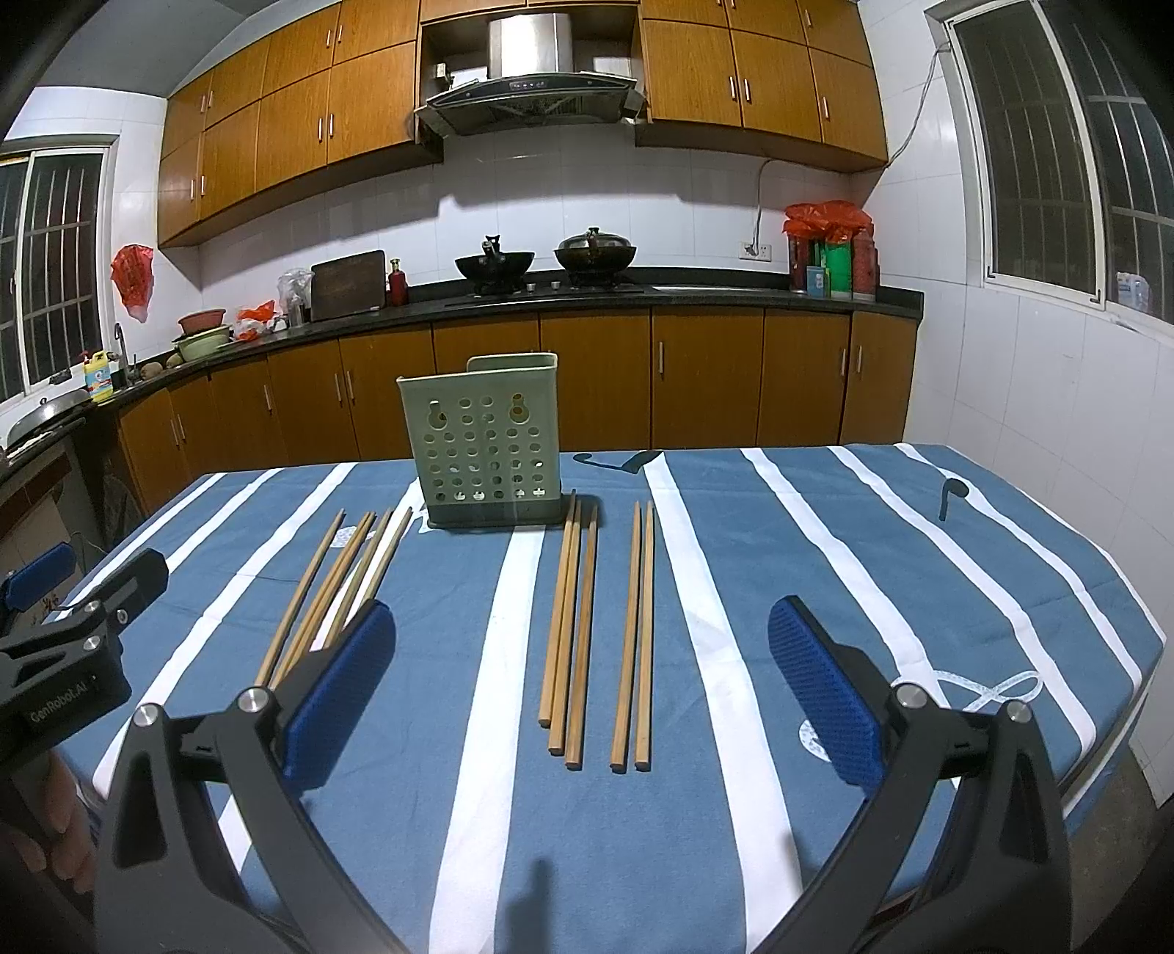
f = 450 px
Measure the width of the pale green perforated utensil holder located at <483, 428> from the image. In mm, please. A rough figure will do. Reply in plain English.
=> From the image, the width of the pale green perforated utensil holder located at <483, 428> is estimated at 123 mm.
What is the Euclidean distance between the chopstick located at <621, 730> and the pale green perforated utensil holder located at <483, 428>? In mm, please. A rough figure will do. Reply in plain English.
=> Straight-line distance, the chopstick located at <621, 730> to the pale green perforated utensil holder located at <483, 428>: 245 mm.
